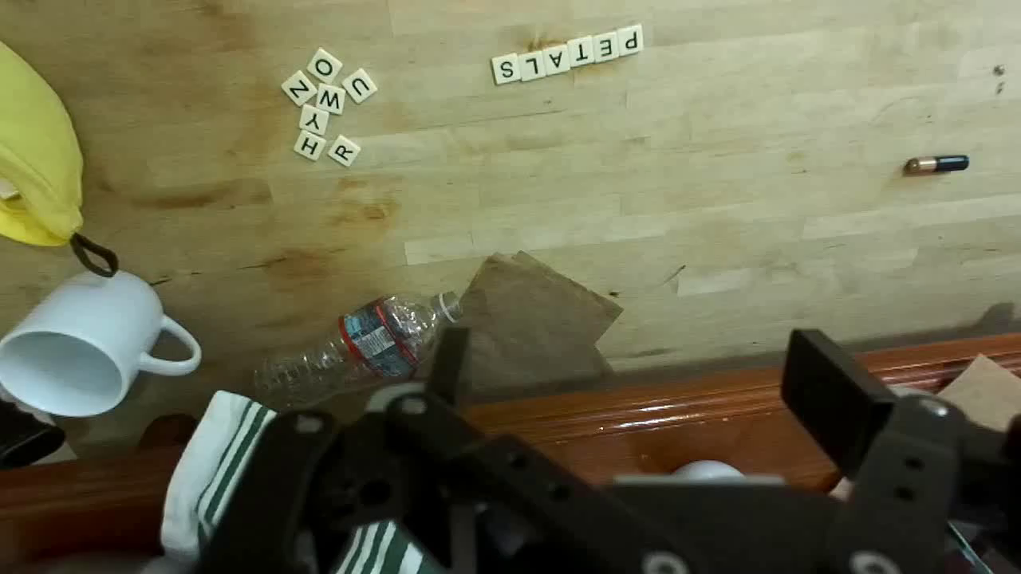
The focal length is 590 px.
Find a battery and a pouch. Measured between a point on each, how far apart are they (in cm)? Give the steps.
Battery: at (937, 166), depth ≈ 51.9 cm
Pouch: at (35, 151), depth ≈ 39.0 cm
Gap across the image ≈ 69.4 cm
Depth gap = 51.9 − 39.0 = 12.9 cm
Distance = √(gap across the image² + depth gap²) = √(69.4² + 12.9²) = 70.6 cm
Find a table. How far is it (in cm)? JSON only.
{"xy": [758, 88], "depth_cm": 46.8}
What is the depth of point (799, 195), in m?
0.526
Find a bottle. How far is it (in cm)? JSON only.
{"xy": [380, 340], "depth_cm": 49.6}
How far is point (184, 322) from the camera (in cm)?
52.1
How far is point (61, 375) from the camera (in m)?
0.452
